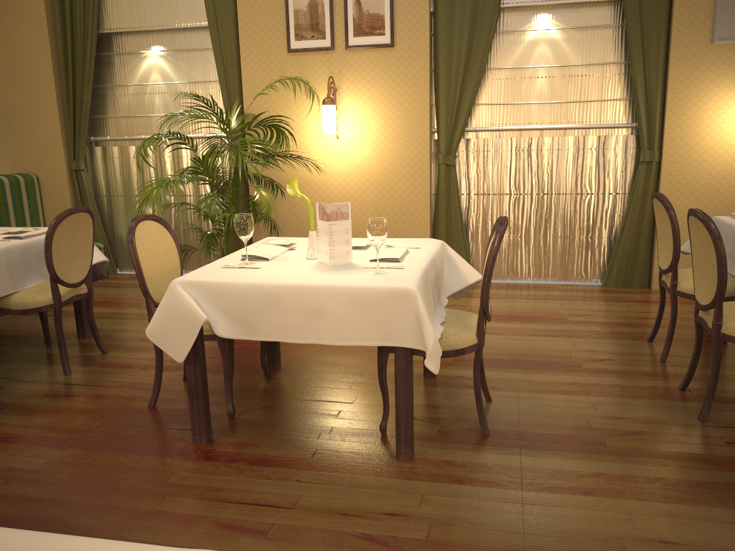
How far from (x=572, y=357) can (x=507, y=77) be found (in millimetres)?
2672

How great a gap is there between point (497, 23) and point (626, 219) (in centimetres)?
194

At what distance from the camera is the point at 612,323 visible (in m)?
4.38

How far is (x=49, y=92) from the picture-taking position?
600 centimetres

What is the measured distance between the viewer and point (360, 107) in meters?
5.43

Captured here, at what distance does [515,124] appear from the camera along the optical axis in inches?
213

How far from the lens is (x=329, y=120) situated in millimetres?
5187

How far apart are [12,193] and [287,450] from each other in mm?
4549

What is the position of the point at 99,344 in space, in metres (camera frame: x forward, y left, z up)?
(3.99, 1.68, -0.43)

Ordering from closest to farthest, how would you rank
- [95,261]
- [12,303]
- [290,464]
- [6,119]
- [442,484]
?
1. [442,484]
2. [290,464]
3. [12,303]
4. [95,261]
5. [6,119]

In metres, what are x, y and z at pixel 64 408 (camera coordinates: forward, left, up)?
(3.23, 1.54, -0.68)

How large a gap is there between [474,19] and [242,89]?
2.08 meters

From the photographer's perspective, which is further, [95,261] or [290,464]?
[95,261]

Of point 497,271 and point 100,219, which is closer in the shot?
point 497,271

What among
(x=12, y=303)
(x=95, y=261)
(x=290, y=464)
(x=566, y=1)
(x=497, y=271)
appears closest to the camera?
(x=290, y=464)

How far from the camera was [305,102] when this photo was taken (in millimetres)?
5516

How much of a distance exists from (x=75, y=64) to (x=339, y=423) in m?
4.75

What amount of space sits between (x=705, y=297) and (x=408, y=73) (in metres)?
3.19

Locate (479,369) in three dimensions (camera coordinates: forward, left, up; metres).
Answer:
(2.81, -0.49, -0.41)

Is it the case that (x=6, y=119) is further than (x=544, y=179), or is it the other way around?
(x=6, y=119)

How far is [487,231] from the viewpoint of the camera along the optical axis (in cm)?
562

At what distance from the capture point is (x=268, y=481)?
250 cm

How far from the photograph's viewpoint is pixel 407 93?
5320 mm
